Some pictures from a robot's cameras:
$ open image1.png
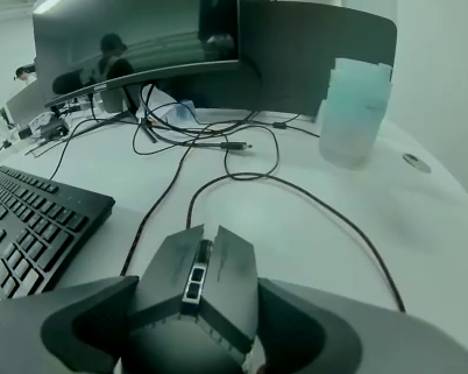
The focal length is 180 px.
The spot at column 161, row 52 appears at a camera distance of 0.252 m.
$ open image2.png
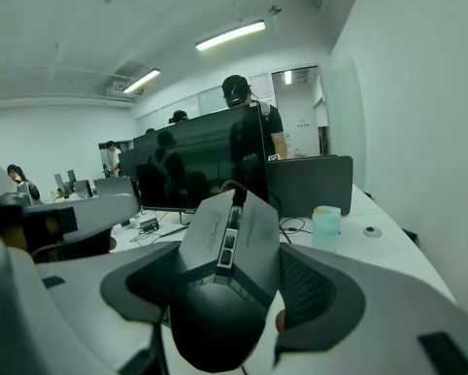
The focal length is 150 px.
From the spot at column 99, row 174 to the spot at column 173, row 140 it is 4.151 m.
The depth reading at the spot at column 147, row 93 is 3.028 m.
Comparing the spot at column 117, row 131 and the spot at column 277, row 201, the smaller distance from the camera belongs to the spot at column 277, row 201.
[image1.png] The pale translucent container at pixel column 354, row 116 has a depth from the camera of 0.185 m.
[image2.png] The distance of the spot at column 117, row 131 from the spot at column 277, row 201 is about 4.641 m.
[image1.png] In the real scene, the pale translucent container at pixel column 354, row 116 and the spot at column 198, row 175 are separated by 0.198 m, point to point.
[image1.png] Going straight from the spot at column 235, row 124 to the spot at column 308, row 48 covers 0.216 m.
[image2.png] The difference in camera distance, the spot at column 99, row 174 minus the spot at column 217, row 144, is 2.573 m.
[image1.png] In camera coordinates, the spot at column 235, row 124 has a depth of 0.332 m.
